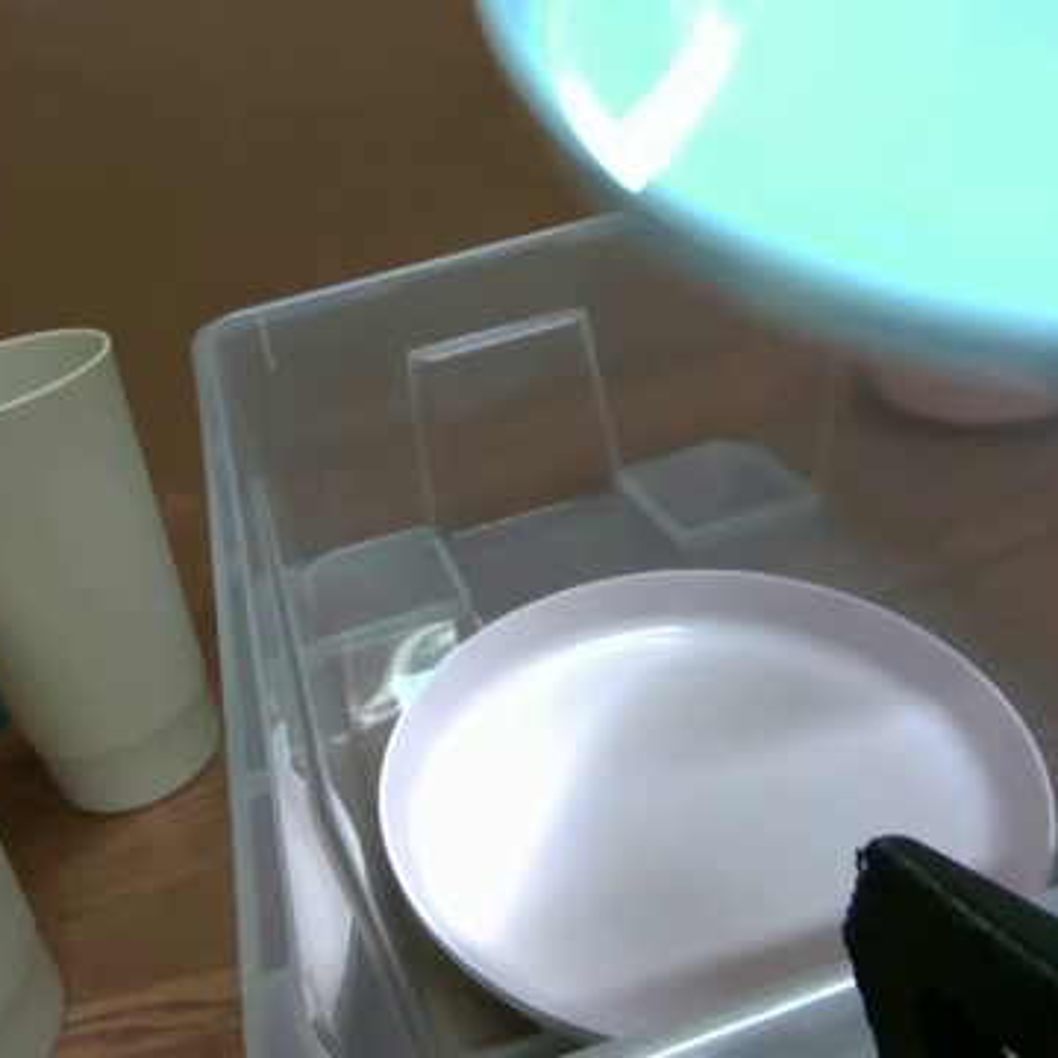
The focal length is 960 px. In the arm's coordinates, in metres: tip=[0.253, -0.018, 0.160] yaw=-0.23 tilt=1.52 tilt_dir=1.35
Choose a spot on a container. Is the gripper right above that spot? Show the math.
Container: at (515, 424)
Where the gripper would land: below the image
Error right in the image ~ 0.037 m
Error up in the image ~ 0.359 m
Image right, in the arm's axes = (cos(yaw), sin(yaw)) = (cos(-0.23), sin(-0.23)) = (0.974, -0.228)
Image up, in the arm's axes = (-sin(yaw), cos(yaw)) = (0.228, 0.974)
Move = error right * image right + error up * image up = 0.037 * (0.974, -0.228) + 0.359 * (0.228, 0.974) = (0.118, 0.341) m
Goal = tip + move = (0.253, -0.018) + (0.118, 0.341) = (0.371, 0.323) m
Length of the move = sqrt(0.118**2 + 0.341**2) = 0.361 m
Lined up (within 0.02 m)? 0.361 >= 0.02, so no
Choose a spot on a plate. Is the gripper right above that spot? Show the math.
Plate: at (692, 724)
Where the gripper would land: below the image
Error right in the image ~ 0.072 m
Error up in the image ~ 0.182 m
Image right, in the arm's axes = (cos(yaw), sin(yaw)) = (cos(-0.23), sin(-0.23)) = (0.974, -0.228)
Image up, in the arm's axes = (-sin(yaw), cos(yaw)) = (0.228, 0.974)
Move = error right * image right + error up * image up = 0.072 * (0.974, -0.228) + 0.182 * (0.228, 0.974) = (0.112, 0.161) m
Goal = tip + move = (0.253, -0.018) + (0.112, 0.161) = (0.365, 0.143) m
Length of the move = sqrt(0.112**2 + 0.161**2) = 0.196 m
Lined up (within 0.02 m)? 0.196 >= 0.02, so no
